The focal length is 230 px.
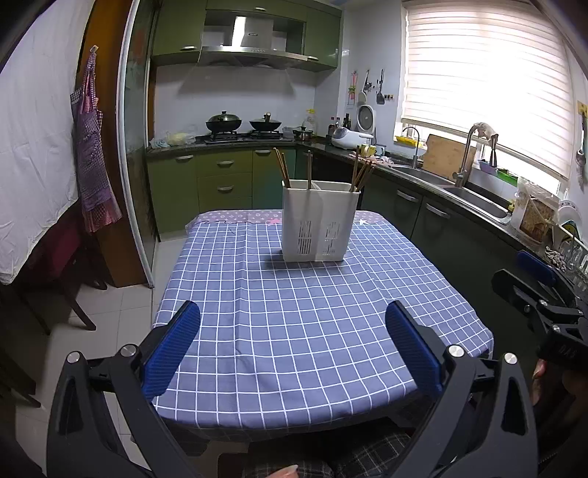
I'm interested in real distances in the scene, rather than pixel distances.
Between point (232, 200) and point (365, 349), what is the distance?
1.791 meters

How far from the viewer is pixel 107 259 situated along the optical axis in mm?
1111

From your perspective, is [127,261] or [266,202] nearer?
[127,261]

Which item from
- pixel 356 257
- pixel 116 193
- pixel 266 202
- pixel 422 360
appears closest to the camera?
pixel 422 360

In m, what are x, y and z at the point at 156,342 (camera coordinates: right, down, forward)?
(-0.054, 0.041, 0.073)

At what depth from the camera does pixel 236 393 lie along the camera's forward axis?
0.731ft

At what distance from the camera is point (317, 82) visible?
6.902 ft

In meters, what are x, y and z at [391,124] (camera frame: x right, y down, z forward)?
(0.812, -0.940, 1.531)

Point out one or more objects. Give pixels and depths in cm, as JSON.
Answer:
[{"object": "tabletop", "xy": [257, 331], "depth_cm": 31.2}]

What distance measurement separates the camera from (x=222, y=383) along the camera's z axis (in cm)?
23.2

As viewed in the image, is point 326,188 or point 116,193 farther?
point 116,193

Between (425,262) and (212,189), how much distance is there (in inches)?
66.09

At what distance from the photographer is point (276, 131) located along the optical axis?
1.938 m

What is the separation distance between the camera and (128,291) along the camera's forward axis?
1230 millimetres

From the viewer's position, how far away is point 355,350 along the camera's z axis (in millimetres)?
290

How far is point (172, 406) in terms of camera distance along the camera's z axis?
0.188m

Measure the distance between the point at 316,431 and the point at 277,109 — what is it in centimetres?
253.9

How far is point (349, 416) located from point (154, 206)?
1.898 meters
